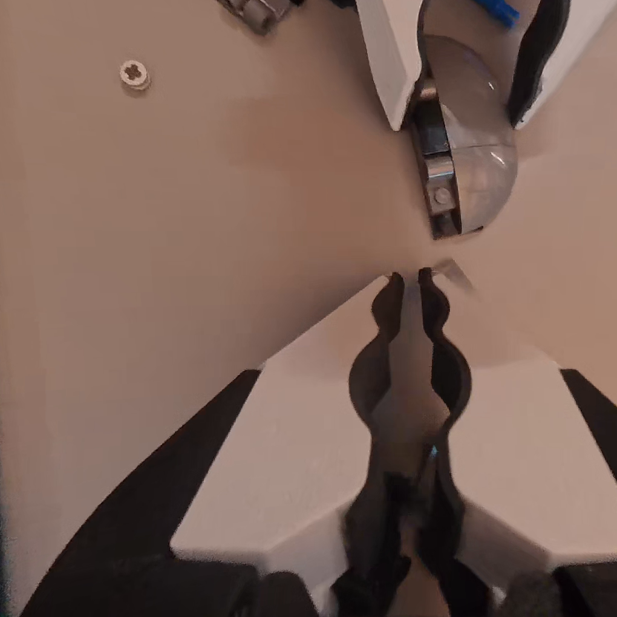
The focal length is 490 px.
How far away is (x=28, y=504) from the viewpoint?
16.1cm

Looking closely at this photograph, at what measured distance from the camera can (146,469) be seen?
0.080 metres

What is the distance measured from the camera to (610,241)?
5.90 inches

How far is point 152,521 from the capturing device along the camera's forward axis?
0.236 feet

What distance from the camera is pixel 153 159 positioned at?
16.4cm

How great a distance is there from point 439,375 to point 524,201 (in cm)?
8.3

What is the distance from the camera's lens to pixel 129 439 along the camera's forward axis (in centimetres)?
16.0

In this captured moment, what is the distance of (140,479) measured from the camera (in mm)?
79

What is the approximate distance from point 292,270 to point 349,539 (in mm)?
100

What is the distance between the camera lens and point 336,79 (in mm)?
161

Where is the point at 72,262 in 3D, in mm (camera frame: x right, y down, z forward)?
(-67, -13, 164)

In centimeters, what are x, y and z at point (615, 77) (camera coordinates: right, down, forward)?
(10.7, -8.1, 15.3)

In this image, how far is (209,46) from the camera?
6.47 inches

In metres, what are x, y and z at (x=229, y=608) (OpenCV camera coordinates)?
(-0.008, 0.036, 0.060)
